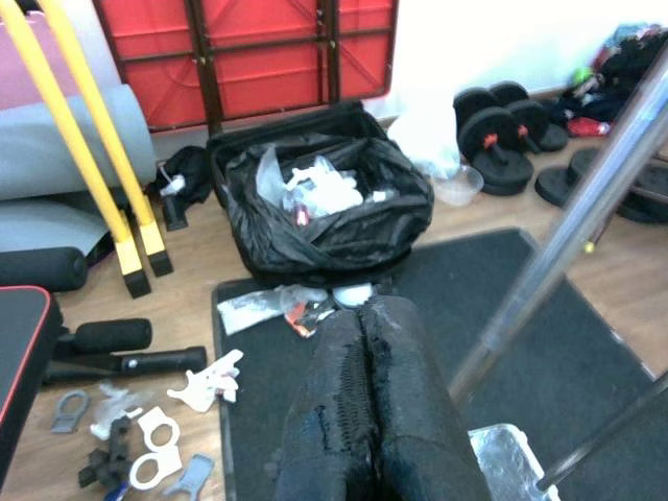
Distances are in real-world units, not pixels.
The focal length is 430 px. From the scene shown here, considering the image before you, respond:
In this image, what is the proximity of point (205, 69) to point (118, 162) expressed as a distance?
346mm

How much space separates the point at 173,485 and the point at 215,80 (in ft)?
3.230

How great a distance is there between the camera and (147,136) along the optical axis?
107.3 cm

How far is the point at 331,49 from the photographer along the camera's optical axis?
121.7cm

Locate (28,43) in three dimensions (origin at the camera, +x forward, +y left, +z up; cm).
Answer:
(78.1, 56.1, 37.7)

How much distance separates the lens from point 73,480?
75.1 cm

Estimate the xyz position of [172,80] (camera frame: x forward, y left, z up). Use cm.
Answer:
(116.0, 44.4, 46.0)

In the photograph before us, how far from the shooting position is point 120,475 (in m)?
0.735

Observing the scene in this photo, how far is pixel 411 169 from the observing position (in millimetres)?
1035

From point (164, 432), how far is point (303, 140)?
0.721 meters

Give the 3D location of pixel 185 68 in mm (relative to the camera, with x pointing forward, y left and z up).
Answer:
(1151, 407, 491)

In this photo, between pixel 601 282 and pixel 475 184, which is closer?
pixel 601 282

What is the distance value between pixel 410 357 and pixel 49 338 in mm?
497

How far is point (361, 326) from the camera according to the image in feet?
0.284

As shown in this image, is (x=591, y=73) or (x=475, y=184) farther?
(x=591, y=73)

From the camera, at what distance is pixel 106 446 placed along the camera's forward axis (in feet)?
2.563

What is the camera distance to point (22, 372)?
40.6cm

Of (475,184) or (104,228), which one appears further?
(475,184)

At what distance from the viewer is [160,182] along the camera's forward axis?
50.25 inches

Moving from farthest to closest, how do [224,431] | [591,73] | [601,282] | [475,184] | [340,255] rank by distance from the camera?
1. [591,73]
2. [475,184]
3. [601,282]
4. [340,255]
5. [224,431]

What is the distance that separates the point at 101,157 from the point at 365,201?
0.645 m

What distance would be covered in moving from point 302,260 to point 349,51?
29.11 inches

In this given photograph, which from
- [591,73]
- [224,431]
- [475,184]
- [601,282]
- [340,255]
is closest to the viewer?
[224,431]
